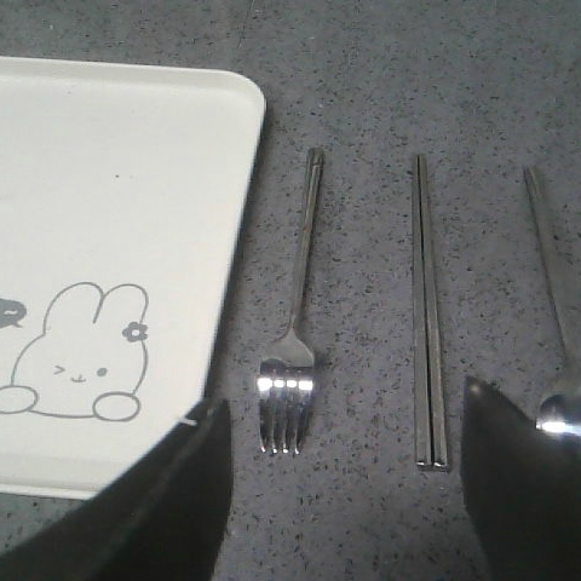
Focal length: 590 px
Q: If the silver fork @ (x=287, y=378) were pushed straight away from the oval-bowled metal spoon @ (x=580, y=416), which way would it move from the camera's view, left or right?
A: left
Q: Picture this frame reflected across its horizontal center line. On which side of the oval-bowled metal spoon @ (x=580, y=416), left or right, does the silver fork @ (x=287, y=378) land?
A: left
